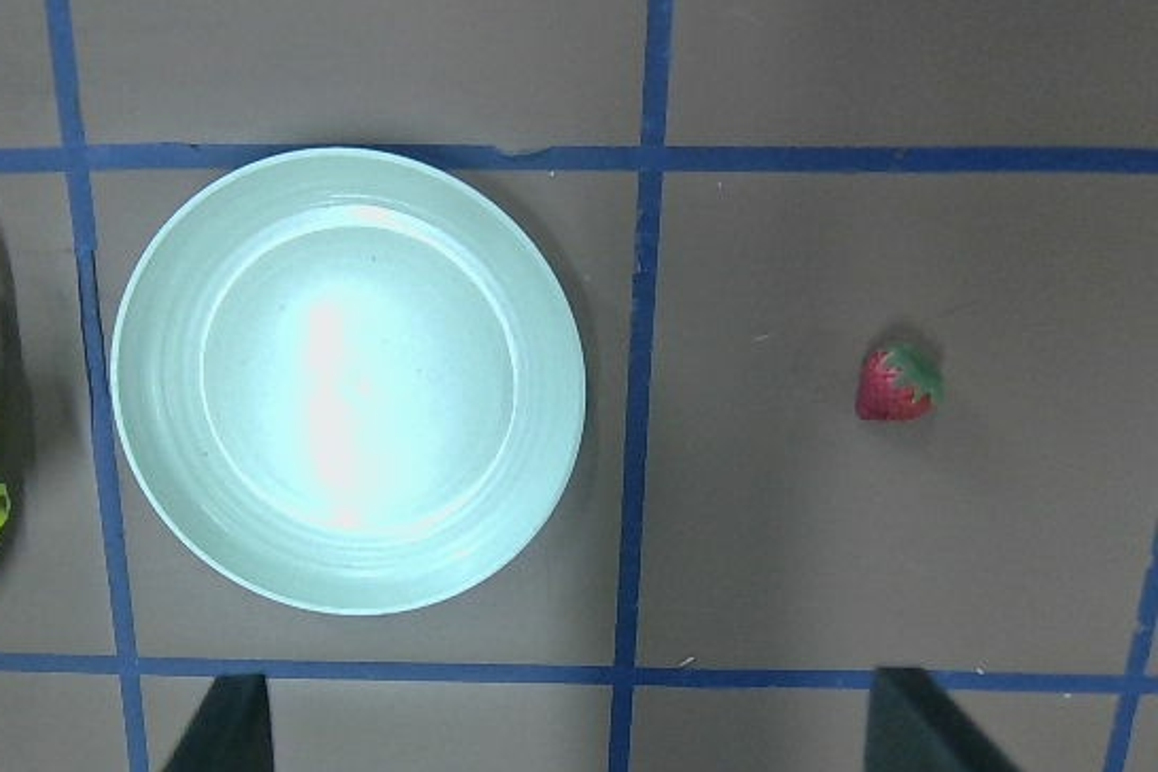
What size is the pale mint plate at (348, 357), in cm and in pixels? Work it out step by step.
Physical size: about 19.6 cm
Edge pixels: (113, 381), (584, 381)
Size in pixels = 584 - 113 = 471 px
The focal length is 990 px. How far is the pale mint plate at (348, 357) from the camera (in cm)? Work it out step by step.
Distance = focal length * physical size / size in pixels = 990 * 19.6 / 471 = 41.2 cm
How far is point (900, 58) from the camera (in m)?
0.390
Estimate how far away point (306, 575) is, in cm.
44.1
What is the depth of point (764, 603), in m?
0.457
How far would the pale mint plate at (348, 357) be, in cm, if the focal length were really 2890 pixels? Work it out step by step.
Distance = focal length * physical size / size in pixels = 2890 * 19.6 / 471 = 120.3 cm
